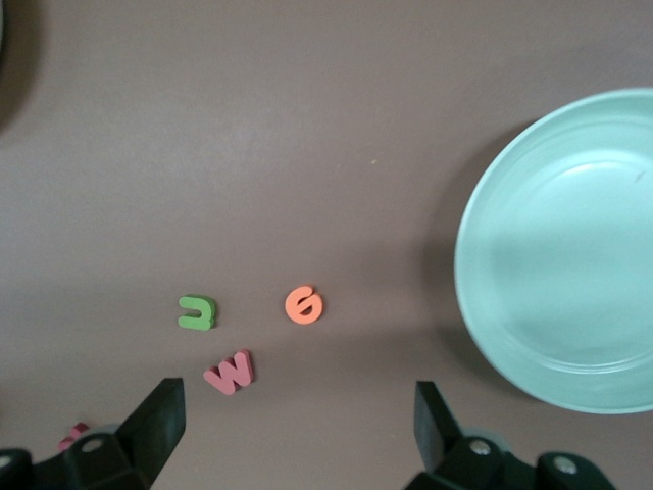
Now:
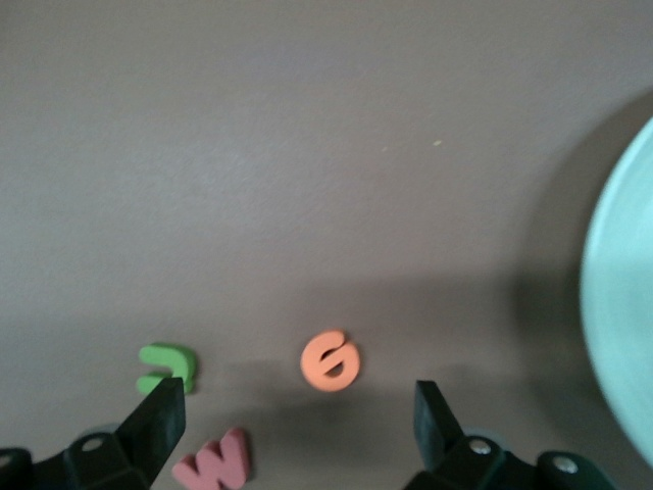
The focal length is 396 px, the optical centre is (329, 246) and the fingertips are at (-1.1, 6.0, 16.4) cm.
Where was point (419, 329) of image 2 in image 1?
[362, 285]
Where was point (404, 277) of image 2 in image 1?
[352, 250]
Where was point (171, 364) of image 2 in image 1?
[200, 309]
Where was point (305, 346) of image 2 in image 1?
[288, 295]
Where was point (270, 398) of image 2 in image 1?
[265, 329]
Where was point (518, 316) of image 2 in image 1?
[425, 277]
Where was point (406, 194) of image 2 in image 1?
[353, 196]
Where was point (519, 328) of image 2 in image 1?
[426, 284]
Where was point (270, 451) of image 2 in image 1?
[266, 363]
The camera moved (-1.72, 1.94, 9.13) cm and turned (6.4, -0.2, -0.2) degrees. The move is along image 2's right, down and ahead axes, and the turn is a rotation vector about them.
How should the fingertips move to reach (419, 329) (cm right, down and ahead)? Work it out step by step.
Same point in image 1: (362, 285)
Lens distortion: small
With the camera's turn undone = (362, 285) rotated by (-6.4, 0.2, 0.2) degrees = (364, 330)
Parallax in x = 364 - 419 = -55 px
Pixels from centre = 364 - 329 = 35 px
Depth = (focal length * move right - pixels from centre * move ahead) / parallax = (396 * (-1.72) - 35 * 9.13) / (-55) = (-681.12 - 319.55) / (-55) = -1000.67 / (-55) = 18.2 cm
Right of the camera = (x - centre x) * depth / focal length = (419 - 329) * 18.2 / 396 = 4.1 cm
Down from the camera = (y - centre y) * depth / focal length = (329 - 246) * 18.2 / 396 = 3.8 cm
From the fingertips = (right, down, depth) - fingertips = (4.1, 3.8, 18.2) - (-1.1, 6.0, 16.4) = (5.2, -2.2, 1.8) cm
If I closed now, would that point be between the fingertips? no
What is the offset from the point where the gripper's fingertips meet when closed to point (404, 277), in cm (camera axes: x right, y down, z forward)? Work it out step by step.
Same point in image 1: (352, 250)
Lens distortion: small
With the camera's turn undone = (352, 250) rotated by (-6.4, 0.2, 0.2) degrees = (353, 295)
Parallax in x = 353 - 404 = -51 px
Pixels from centre = 353 - 329 = 24 px
Depth = (focal length * move right - pixels from centre * move ahead) / parallax = (396 * (-1.72) - 24 * 9.13) / (-51) = (-681.12 - 219.12) / (-51) = -900.24 / (-51) = 17.7 cm
Right of the camera = (x - centre x) * depth / focal length = (404 - 329) * 17.7 / 396 = 3.4 cm
Down from the camera = (y - centre y) * depth / focal length = (277 - 246) * 17.7 / 396 = 1.4 cm
From the fingertips = (right, down, depth) - fingertips = (3.4, 1.4, 17.7) - (-1.1, 6.0, 16.4) = (4.5, -4.6, 1.3) cm
If I closed now, would that point be between the fingertips? no
